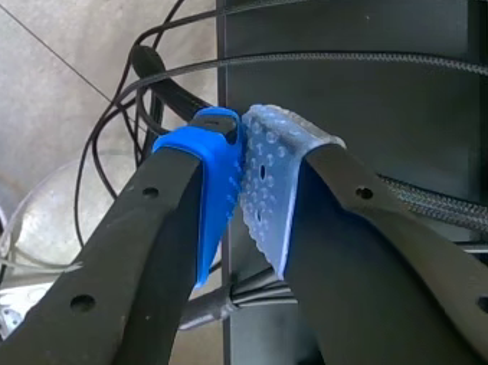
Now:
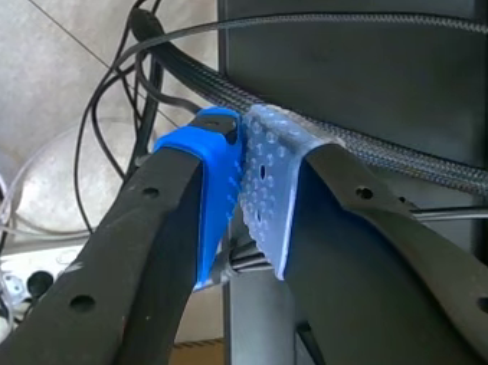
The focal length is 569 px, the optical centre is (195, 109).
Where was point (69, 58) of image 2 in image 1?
[71, 91]
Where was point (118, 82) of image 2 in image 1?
[119, 115]
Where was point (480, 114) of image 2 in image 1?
[475, 149]
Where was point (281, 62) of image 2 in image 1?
[279, 99]
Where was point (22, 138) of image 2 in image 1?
[22, 171]
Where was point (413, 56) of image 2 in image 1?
[409, 93]
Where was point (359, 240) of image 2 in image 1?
on the gripper
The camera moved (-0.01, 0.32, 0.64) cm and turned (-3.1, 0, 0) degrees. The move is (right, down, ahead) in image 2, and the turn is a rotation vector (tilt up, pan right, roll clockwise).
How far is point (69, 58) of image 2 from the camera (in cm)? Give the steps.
Same point in image 1: (71, 91)
Lens distortion: small
Corrected for the turn = (71, 91) rotated by (3.1, 0, 0) degrees = (71, 60)
Shift in x = 71 - 69 = 2 px, too small to triangulate
Estimated depth ~ 81.2 cm
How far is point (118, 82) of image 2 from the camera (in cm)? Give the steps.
Same point in image 1: (119, 115)
Lens distortion: small
Corrected for the turn = (119, 115) rotated by (3.1, 0, 0) degrees = (119, 84)
Shift in y = 84 - 82 = 2 px, too small to triangulate
Estimated depth ~ 81.0 cm
